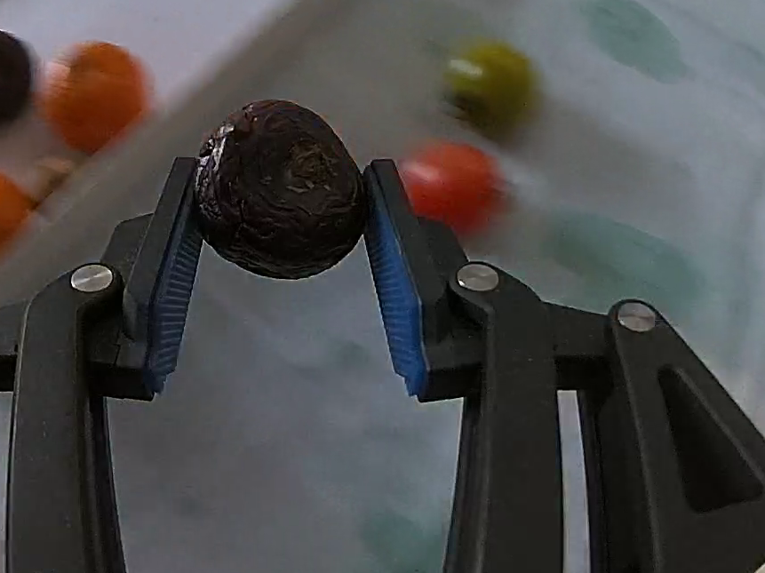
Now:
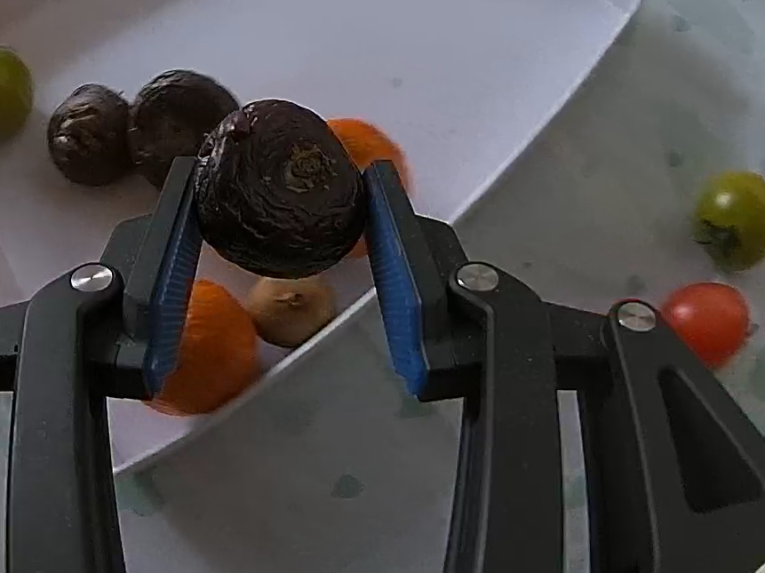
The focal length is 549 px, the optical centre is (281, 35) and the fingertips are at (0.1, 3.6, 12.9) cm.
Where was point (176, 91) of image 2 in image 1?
out of view
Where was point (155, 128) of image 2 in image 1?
out of view
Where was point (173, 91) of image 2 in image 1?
out of view
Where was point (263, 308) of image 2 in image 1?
[36, 186]
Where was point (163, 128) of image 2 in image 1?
out of view
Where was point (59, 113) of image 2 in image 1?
out of view
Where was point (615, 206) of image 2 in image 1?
[362, 93]
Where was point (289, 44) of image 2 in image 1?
[89, 7]
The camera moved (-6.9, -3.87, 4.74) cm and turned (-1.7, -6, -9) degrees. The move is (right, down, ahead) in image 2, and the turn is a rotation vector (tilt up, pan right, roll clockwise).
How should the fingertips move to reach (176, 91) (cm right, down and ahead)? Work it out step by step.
Same point in image 1: out of view, so can't triangulate
Estimated depth ≈ 17.2 cm
Right of the camera = (x − centre x) × depth ÷ focal length = (176 − 281) × 17.2 ÷ 549 = -3.3 cm
Down from the camera = (y − centre y) × depth ÷ focal length = (91 − 35) × 17.2 ÷ 549 = 1.8 cm
From the fingertips = (right, down, depth) − fingertips = (-3.3, 1.8, 17.2) − (0.1, 3.6, 12.9) = (-3.4, -1.8, 4.3) cm
Between the fingers? no
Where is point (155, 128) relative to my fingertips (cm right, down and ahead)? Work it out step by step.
Same point in image 1: out of view, so can't triangulate
Estimated depth ≈ 17.0 cm
Right of the camera ≈ -4.0 cm
Down from the camera ≈ 3.0 cm
From the fingertips = (right, down, depth) − fingertips = (-4.0, 3.0, 17.0) − (0.1, 3.6, 12.9) = (-4.1, -0.6, 4.1) cm
Between the fingers? no
